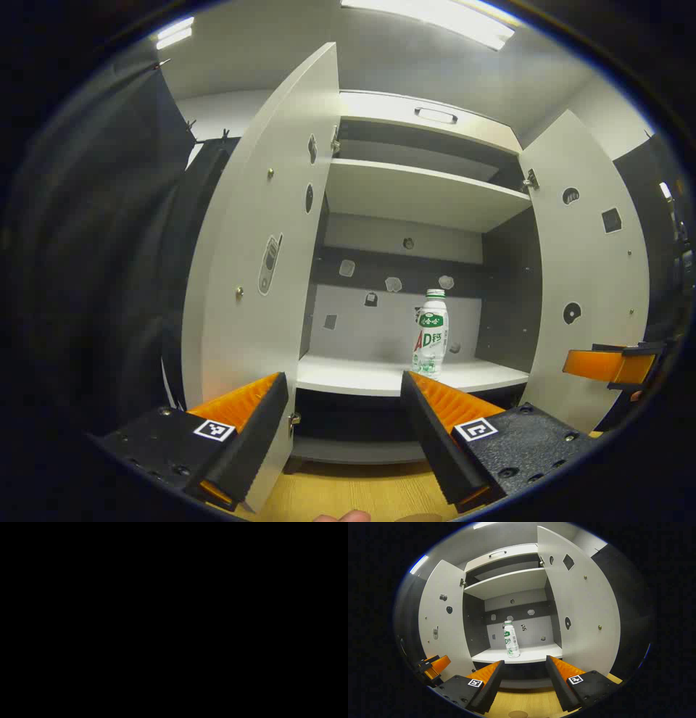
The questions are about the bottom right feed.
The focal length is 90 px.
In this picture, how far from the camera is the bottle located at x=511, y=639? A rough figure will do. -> 0.41 m, roughly.
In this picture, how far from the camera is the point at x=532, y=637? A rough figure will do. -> 0.62 m, roughly.
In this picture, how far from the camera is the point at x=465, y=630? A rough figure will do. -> 0.42 m, roughly.
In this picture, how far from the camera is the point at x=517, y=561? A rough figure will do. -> 0.42 m, roughly.
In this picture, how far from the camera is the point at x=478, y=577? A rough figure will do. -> 0.51 m, roughly.
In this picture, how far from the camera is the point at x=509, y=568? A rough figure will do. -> 0.49 m, roughly.
